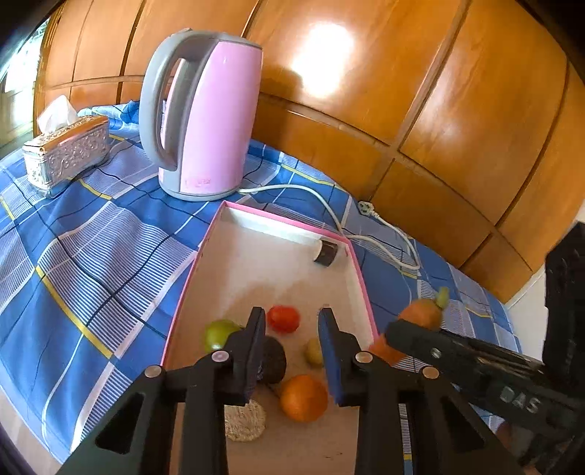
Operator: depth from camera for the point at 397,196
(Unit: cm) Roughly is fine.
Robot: about 47 cm
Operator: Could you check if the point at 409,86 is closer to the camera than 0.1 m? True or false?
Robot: false
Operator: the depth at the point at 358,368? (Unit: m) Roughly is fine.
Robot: about 0.07 m
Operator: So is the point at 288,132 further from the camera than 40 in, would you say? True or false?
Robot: false
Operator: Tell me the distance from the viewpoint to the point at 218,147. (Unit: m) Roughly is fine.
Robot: about 0.26 m
